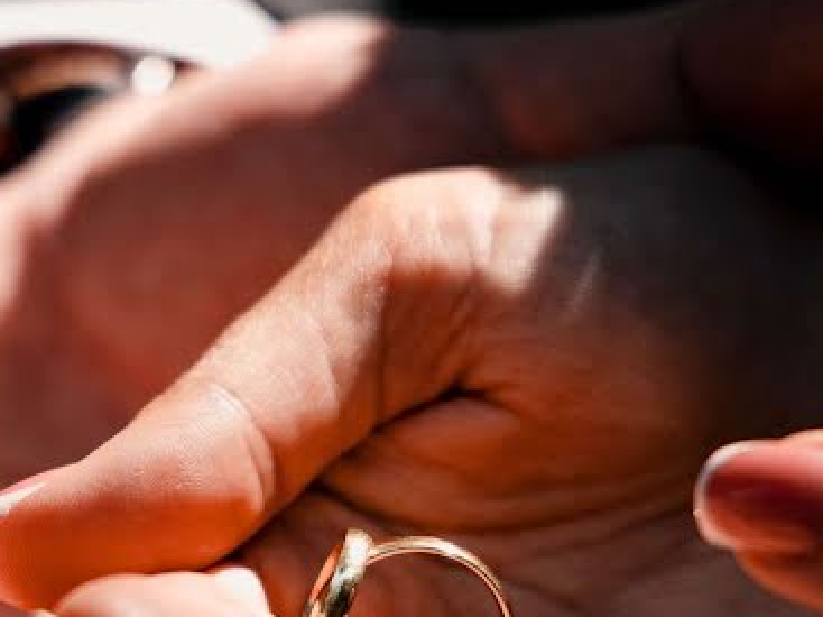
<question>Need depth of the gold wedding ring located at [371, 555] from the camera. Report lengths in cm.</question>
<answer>The gold wedding ring located at [371, 555] sits about 21.0 cm away.</answer>
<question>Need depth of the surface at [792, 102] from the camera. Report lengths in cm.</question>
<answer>The surface at [792, 102] sits about 23.1 cm away.</answer>
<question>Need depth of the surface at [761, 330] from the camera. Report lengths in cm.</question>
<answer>The surface at [761, 330] sits about 22.9 cm away.</answer>
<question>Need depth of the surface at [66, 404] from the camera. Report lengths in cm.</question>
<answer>The surface at [66, 404] sits about 25.9 cm away.</answer>
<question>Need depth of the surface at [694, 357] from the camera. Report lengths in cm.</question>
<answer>The surface at [694, 357] sits about 22.4 cm away.</answer>
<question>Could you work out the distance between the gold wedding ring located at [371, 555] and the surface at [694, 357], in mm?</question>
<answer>Somewhere around 45 mm.</answer>
